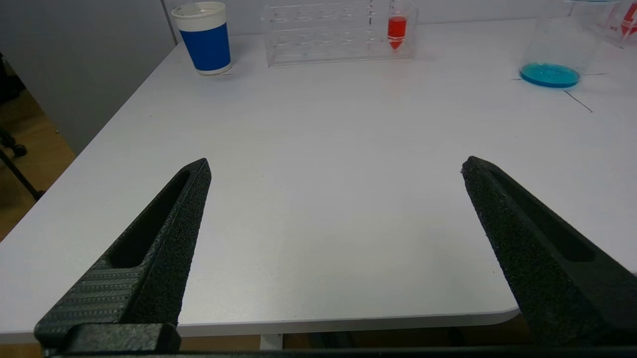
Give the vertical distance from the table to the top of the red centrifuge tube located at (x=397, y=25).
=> 58 mm
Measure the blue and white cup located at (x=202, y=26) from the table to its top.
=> 91 mm
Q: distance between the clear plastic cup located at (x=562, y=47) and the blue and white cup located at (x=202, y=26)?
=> 484 mm
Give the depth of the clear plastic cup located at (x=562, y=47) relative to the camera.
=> 407 mm
